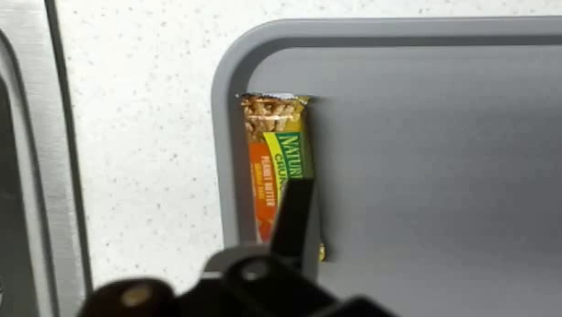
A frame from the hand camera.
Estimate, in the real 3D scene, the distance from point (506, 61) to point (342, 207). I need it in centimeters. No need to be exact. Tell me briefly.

The 3D distance between point (506, 61) and point (342, 207) comes to 15cm.

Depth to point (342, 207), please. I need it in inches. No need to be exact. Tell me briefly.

Point (342, 207) is at a depth of 19in.

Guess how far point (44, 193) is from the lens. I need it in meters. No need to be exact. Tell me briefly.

From the viewpoint of this photo, point (44, 193) is 0.53m away.

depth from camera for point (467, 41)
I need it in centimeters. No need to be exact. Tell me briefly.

The distance between the lens and point (467, 41) is 41cm.

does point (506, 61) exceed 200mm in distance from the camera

yes

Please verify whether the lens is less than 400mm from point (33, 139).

no

